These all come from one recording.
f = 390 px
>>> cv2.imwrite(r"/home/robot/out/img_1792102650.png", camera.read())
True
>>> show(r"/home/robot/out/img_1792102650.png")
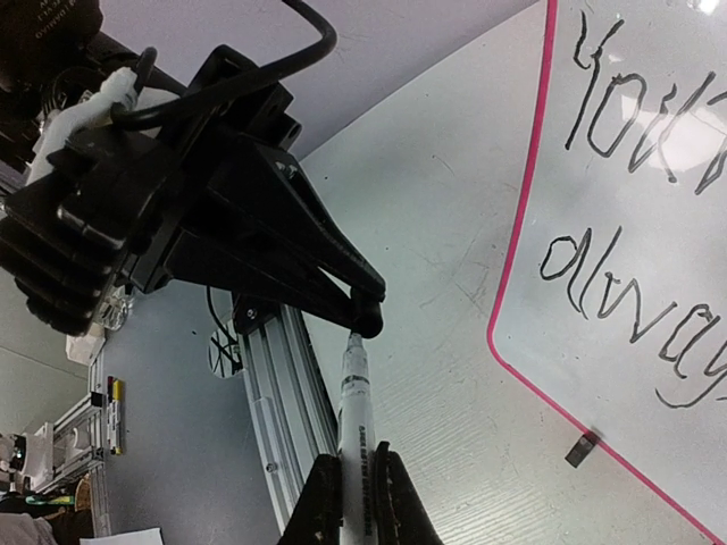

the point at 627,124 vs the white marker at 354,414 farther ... The point at 627,124.
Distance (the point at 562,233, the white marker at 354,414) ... 18.1 cm.
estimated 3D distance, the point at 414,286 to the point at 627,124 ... 28.5 cm.
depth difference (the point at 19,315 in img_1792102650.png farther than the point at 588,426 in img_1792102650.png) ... 98.3 cm.
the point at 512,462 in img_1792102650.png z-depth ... 28.7 cm.
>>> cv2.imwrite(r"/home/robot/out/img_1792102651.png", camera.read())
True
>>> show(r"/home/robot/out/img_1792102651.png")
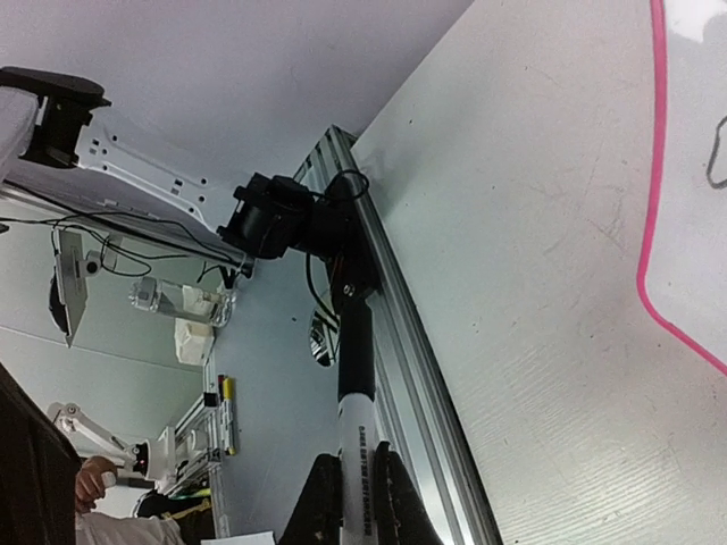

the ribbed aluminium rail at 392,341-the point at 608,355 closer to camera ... The point at 608,355.
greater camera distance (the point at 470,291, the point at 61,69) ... The point at 61,69.
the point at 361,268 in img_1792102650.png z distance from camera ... 14.9 cm.
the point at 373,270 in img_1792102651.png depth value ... 42.8 cm.
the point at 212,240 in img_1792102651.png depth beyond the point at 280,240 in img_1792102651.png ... 29.5 cm.
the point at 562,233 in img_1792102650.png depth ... 21.3 cm.
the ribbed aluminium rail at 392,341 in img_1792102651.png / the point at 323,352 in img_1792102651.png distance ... 13.1 cm.
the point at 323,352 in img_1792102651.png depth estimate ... 48.2 cm.
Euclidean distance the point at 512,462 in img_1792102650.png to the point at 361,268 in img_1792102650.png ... 24.9 cm.
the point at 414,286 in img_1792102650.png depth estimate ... 41.3 cm.
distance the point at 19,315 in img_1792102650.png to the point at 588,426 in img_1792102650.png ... 186.4 cm.
